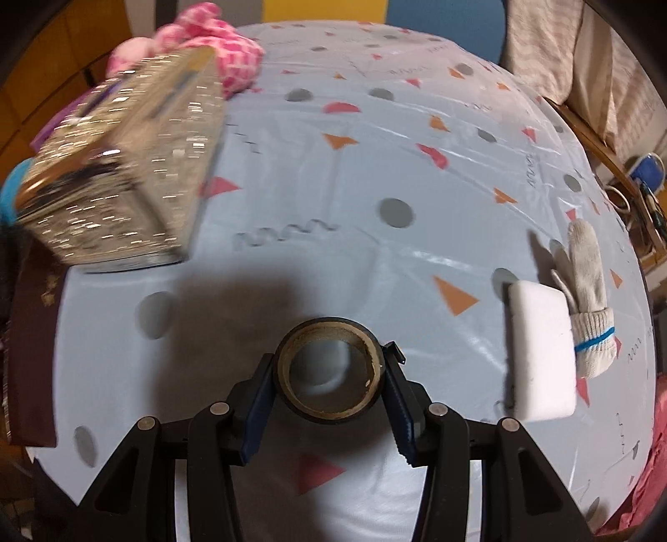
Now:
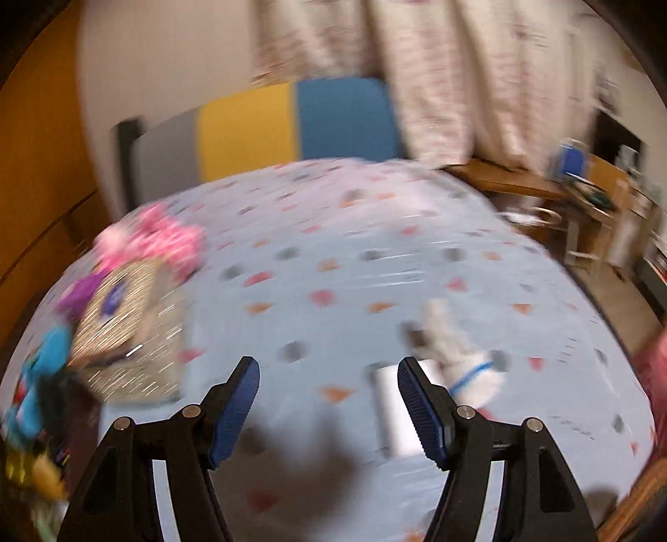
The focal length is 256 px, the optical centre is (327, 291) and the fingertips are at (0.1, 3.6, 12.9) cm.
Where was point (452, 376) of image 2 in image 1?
[586, 327]
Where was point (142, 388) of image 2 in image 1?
[122, 239]
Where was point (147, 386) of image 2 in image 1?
[130, 236]
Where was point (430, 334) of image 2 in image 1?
[576, 265]
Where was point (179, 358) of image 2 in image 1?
[196, 192]
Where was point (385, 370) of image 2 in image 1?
[523, 285]
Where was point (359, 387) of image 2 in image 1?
[486, 296]
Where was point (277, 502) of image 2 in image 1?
[336, 477]
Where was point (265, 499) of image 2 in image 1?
[318, 470]
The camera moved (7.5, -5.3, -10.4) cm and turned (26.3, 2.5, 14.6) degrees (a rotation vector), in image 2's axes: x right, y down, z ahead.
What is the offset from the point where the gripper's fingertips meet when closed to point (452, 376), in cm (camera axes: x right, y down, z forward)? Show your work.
Match in image 1: (586, 327)
Lens distortion: too large to triangulate
Depth by eye ≈ 21.6 cm
Right of the camera ≈ 12.0 cm
Down from the camera ≈ 8.2 cm
Offset = (right, down, depth) − fingertips = (12.0, 8.2, 21.6) − (0.1, 3.6, 12.9) = (11.9, 4.6, 8.7) cm
Is that point where the fingertips would close? no
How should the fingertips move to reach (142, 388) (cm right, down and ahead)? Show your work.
Match in image 1: (122, 239)
Lens distortion: too large to triangulate
Depth by eye ≈ 20.0 cm
Right of the camera ≈ -19.2 cm
Down from the camera ≈ 10.1 cm
Offset = (right, down, depth) − fingertips = (-19.2, 10.1, 20.0) − (0.1, 3.6, 12.9) = (-19.3, 6.5, 7.1) cm
Is that point where the fingertips would close? no
